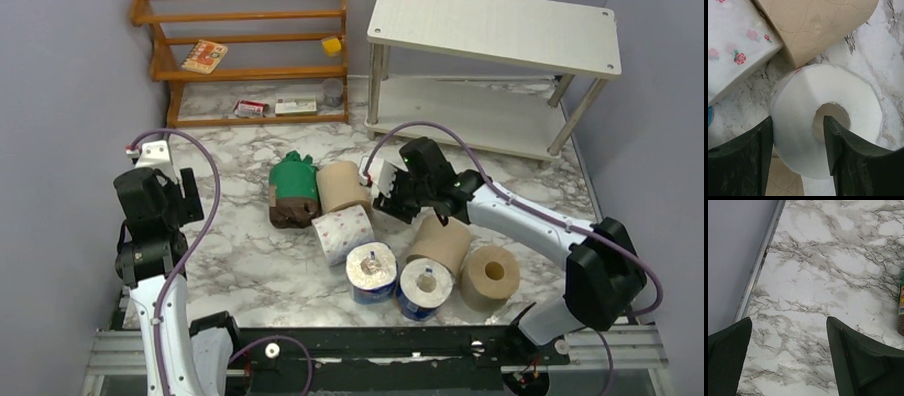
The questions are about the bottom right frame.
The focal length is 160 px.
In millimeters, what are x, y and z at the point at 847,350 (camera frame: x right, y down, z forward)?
(24, 30, 93)

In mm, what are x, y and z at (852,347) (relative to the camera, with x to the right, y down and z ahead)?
(25, 26, 86)

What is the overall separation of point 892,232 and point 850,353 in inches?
14.76

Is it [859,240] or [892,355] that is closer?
[892,355]

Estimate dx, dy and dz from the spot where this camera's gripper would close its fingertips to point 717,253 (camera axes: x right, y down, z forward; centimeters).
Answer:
(-14.0, -9.9, 12.4)

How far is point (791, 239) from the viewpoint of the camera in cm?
38.9

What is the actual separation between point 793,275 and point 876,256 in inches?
7.53

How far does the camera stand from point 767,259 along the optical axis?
1.263ft

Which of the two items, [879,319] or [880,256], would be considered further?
[880,256]

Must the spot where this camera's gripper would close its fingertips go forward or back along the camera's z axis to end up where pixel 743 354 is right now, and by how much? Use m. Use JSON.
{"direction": "back", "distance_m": 0.027}

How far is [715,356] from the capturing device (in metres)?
0.078

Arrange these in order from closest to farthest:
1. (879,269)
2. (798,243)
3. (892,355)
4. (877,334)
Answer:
(892,355), (877,334), (879,269), (798,243)

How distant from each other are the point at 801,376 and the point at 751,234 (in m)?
0.332

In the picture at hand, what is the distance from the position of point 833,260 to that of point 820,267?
3.4 centimetres

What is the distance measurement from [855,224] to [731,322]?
382 millimetres

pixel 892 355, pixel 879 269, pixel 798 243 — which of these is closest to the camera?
pixel 892 355

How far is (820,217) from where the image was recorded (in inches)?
15.44

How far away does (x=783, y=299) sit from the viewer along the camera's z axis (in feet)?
1.196

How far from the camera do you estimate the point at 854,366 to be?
84 millimetres

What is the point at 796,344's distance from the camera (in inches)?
13.59

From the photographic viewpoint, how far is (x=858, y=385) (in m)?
0.079

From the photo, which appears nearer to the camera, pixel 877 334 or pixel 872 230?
pixel 877 334

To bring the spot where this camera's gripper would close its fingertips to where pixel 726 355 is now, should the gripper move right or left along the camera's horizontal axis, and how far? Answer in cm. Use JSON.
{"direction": "left", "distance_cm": 3.1}

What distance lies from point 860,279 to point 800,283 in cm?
13.3

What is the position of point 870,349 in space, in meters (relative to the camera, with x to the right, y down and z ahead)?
(0.030, 0.024, 0.075)

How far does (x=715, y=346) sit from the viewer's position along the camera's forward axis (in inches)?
3.09

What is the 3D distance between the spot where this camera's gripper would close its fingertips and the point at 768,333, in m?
0.225
